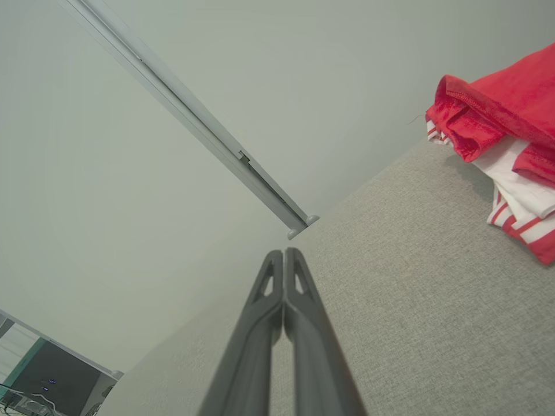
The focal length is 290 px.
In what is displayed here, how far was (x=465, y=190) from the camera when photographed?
282mm

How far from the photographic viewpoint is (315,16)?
25.08 inches

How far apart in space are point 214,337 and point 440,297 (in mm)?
332

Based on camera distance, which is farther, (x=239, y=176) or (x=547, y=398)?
(x=239, y=176)

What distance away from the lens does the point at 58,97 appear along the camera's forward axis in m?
0.722

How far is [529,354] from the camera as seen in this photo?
15.3 cm

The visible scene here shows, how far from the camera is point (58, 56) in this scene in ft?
2.251

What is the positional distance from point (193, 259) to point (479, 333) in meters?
0.831

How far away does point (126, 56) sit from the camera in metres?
0.685

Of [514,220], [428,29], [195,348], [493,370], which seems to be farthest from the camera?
[428,29]

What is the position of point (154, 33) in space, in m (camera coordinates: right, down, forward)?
(-0.278, -0.391, 0.661)

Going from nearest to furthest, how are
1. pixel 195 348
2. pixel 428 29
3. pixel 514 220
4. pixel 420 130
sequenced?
pixel 514 220 < pixel 195 348 < pixel 428 29 < pixel 420 130

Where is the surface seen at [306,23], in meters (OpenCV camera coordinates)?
(0.061, -0.400, 0.644)

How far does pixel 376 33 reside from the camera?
645 mm

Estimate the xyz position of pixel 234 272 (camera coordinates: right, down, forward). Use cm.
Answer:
(-14.3, 21.1, 91.7)

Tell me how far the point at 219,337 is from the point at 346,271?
0.223 meters

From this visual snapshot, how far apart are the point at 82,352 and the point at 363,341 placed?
1.289 metres

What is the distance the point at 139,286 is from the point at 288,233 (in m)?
0.552

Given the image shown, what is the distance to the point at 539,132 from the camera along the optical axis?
0.189 metres

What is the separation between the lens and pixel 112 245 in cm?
88.6

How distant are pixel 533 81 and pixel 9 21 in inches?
38.95

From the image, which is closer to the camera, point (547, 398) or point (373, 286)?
point (547, 398)

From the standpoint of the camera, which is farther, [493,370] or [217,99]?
[217,99]
